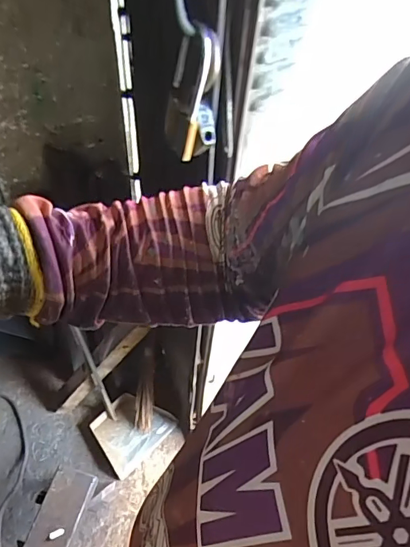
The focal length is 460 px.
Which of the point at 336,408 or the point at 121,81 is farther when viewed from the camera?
the point at 121,81

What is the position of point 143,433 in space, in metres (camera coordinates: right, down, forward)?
(-0.194, 0.507, 1.316)

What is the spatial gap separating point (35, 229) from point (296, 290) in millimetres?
172

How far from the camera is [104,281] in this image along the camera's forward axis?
0.329m

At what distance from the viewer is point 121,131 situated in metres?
1.125

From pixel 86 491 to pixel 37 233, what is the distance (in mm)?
851

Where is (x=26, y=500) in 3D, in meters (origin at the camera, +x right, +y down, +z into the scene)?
(-0.520, 0.657, 1.152)

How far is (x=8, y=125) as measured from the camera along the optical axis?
1.004 metres

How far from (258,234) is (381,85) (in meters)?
0.101

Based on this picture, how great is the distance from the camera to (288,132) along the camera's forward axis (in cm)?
61.2

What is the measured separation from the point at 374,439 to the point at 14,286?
0.235 m

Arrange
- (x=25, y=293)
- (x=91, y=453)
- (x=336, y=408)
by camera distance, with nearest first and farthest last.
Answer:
(x=336, y=408), (x=25, y=293), (x=91, y=453)

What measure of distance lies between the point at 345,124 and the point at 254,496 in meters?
0.203

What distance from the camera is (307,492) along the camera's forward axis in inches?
7.86

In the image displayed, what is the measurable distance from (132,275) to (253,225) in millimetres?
92

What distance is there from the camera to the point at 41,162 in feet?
3.560

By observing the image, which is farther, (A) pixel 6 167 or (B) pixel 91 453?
(B) pixel 91 453

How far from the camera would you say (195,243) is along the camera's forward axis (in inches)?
13.78

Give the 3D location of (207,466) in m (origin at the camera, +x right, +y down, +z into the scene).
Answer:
(0.001, 0.127, 0.273)

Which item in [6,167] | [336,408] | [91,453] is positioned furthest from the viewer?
[91,453]

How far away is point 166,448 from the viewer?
1.306m

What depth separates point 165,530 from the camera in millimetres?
288
